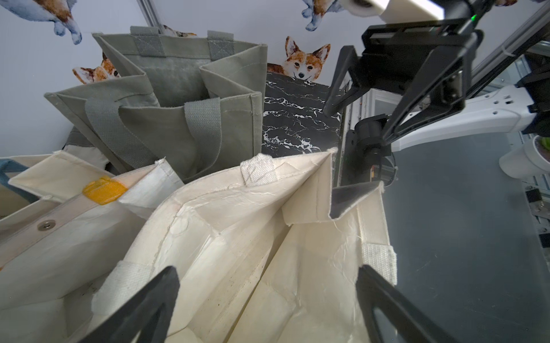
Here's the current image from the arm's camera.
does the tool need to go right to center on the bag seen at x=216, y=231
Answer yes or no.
No
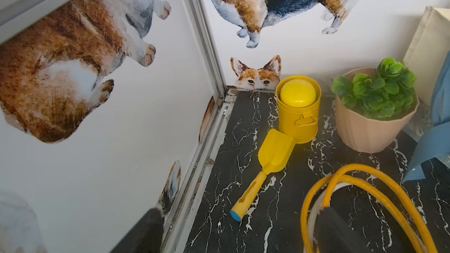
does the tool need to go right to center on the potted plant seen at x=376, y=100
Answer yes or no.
Yes
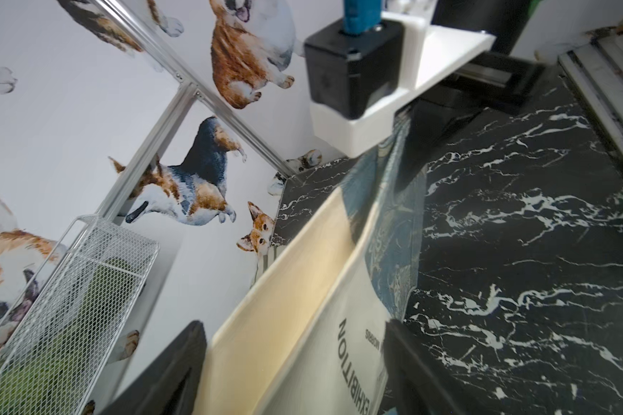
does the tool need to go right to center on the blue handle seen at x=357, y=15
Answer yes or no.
Yes
